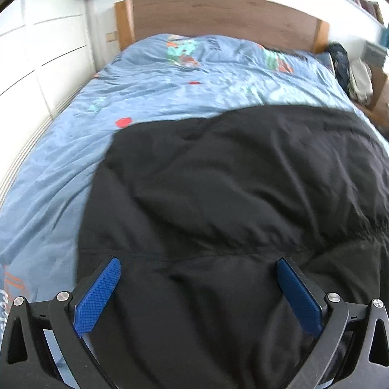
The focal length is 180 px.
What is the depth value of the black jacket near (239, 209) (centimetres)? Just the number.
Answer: 13.0
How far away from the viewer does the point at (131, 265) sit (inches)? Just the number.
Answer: 4.6
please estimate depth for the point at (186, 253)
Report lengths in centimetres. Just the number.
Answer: 12.7
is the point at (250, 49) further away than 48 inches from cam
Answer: no
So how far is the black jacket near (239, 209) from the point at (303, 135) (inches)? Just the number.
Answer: 3.9
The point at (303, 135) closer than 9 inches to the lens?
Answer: yes
